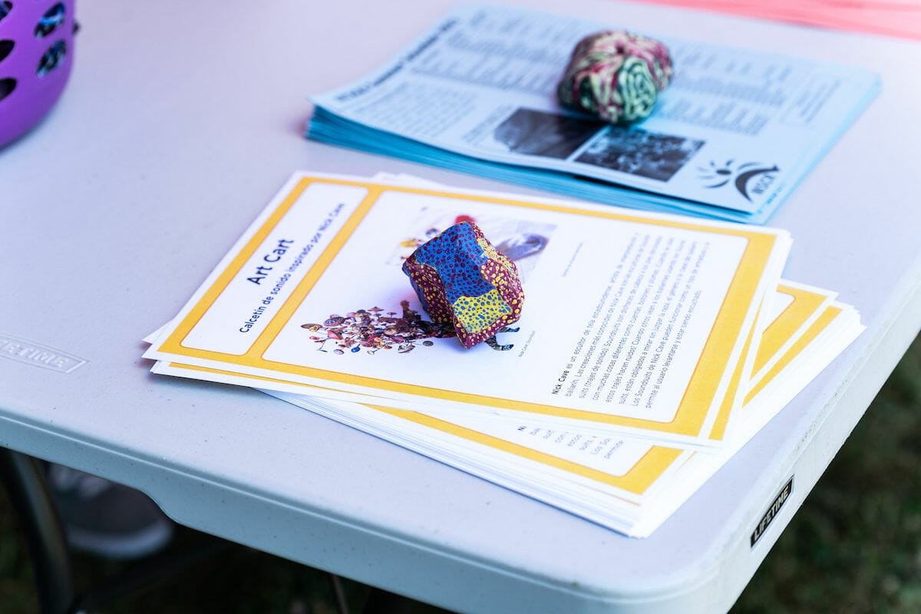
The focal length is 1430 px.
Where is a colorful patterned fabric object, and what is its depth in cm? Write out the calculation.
Pixel: (466, 282)
Endpoints: (427, 241), (505, 325)
Apparent size = √((505 − 427)² + (325 − 241)²) = 115 px
Real size ≈ 5.8 cm
Depth = focal length × real size ÷ apparent size = 1430 × 5.8 ÷ 115 = 72.1 cm
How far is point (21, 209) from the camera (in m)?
0.876
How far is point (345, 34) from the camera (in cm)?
108.2
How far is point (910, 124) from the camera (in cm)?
91.8
